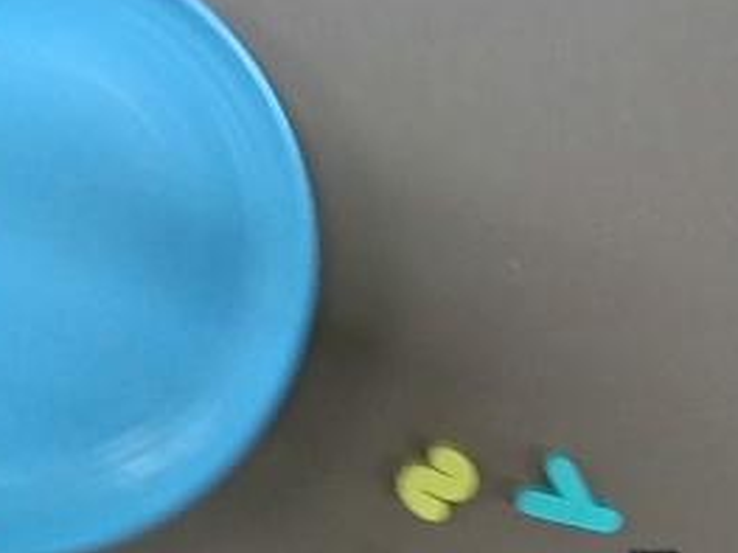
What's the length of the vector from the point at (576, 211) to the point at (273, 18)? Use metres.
~0.116 m.

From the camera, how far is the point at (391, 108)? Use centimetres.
~34.5 cm.

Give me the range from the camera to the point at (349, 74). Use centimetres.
~34.2 cm.

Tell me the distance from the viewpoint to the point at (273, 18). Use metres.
~0.337 m.

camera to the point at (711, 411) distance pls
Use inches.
~14.7 in.

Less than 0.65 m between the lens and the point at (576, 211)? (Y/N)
Y.

